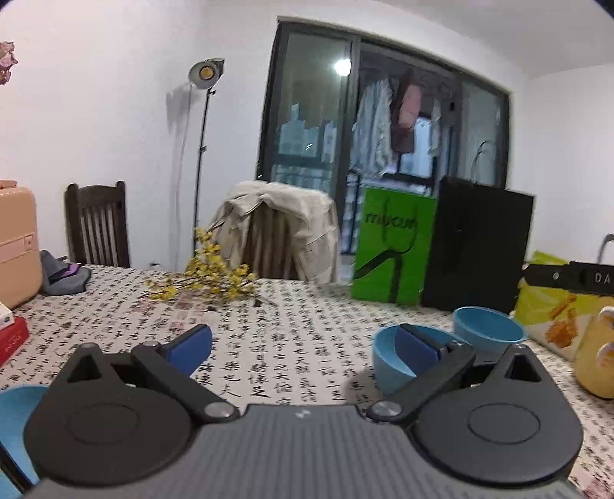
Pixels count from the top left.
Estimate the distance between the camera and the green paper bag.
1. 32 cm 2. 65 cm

2

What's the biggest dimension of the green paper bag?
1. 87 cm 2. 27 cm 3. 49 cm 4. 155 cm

2

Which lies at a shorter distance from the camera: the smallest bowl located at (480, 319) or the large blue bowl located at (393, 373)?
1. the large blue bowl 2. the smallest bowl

1

